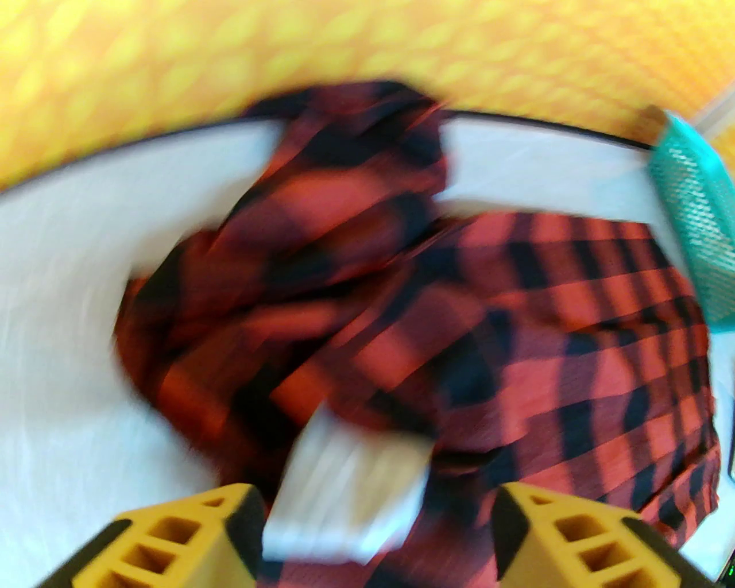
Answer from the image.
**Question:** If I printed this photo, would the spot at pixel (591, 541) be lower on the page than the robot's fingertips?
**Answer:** Yes.

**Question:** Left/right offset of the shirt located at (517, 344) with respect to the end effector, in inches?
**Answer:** 4.4 inches to the right.

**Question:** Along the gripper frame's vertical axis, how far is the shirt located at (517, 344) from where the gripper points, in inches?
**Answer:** 2.0 inches down.

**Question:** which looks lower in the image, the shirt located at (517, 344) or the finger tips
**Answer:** The finger tips.

